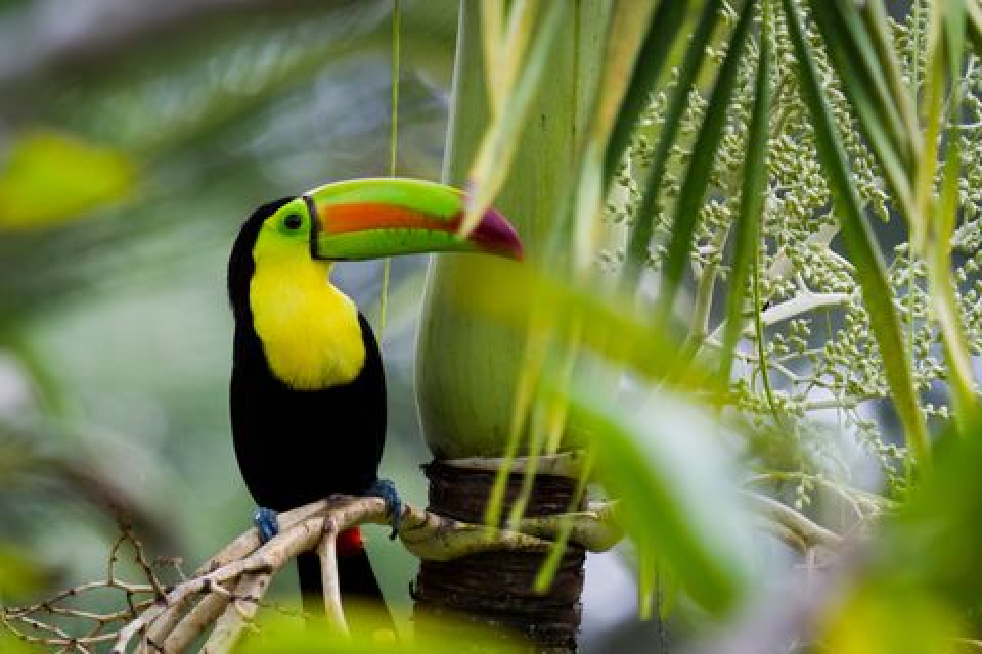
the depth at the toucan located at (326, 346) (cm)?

173.3 cm.

